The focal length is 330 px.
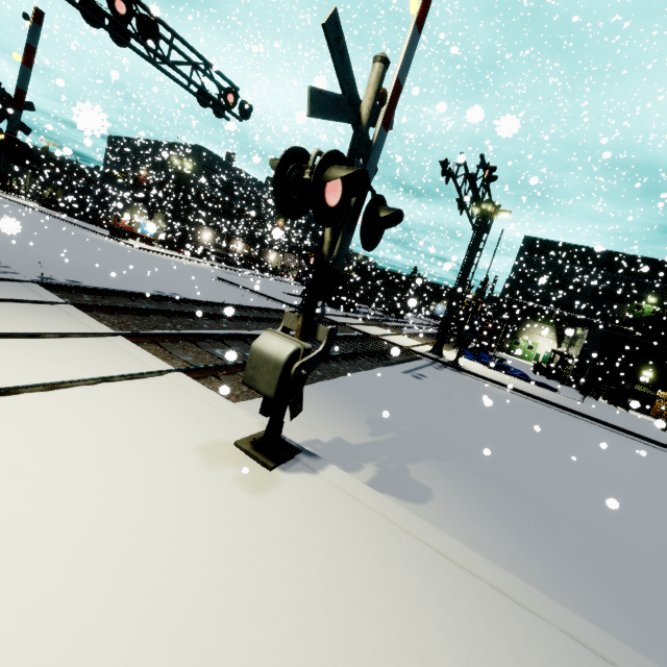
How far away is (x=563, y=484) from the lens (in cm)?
742

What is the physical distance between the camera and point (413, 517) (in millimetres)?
4129

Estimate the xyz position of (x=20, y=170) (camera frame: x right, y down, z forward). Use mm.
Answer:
(-68845, -35854, 73312)

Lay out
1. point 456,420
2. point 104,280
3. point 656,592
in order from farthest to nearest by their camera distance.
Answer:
point 104,280
point 456,420
point 656,592

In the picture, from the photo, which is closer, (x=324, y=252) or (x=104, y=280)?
(x=324, y=252)

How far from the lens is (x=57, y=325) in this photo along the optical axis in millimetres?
6875

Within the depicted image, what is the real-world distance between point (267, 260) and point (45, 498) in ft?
215

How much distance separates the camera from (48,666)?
189 centimetres

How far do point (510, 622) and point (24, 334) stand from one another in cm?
798

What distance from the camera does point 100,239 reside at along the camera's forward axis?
31812mm

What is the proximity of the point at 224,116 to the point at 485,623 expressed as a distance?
17.5 metres

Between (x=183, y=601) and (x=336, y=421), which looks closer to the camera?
(x=183, y=601)

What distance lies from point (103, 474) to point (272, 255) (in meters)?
66.1

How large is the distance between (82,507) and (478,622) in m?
3.68

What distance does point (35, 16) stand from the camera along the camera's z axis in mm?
9695

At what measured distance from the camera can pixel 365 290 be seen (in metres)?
38.6

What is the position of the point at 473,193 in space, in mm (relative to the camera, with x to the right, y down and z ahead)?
(6994, -6994, 16641)

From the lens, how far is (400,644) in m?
2.60

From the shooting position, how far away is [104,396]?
4.79m

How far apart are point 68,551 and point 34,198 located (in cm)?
9923

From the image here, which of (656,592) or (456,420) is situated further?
(456,420)

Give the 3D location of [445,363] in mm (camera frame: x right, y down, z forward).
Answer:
(6309, 1673, 18781)

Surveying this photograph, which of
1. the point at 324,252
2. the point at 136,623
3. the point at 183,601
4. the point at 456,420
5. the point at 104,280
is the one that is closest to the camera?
the point at 136,623
